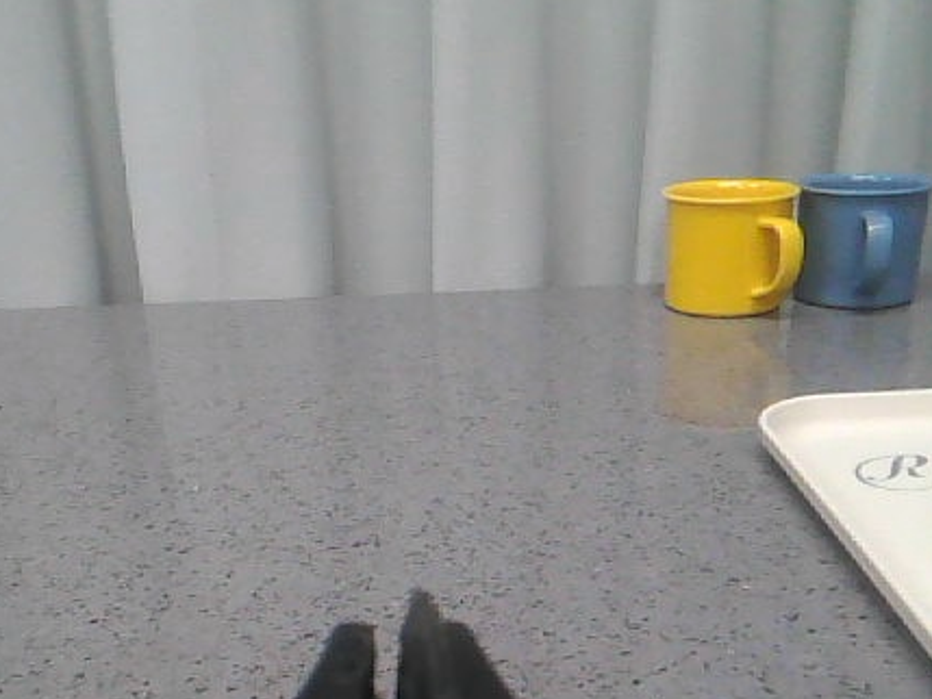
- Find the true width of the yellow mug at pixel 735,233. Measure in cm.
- It's about 7.7 cm across.
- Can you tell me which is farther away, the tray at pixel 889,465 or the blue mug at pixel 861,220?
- The more distant is the blue mug.
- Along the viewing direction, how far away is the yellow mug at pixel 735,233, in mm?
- It's 592 mm away.
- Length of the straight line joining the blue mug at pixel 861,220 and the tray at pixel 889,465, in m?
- Best guess: 0.246 m.
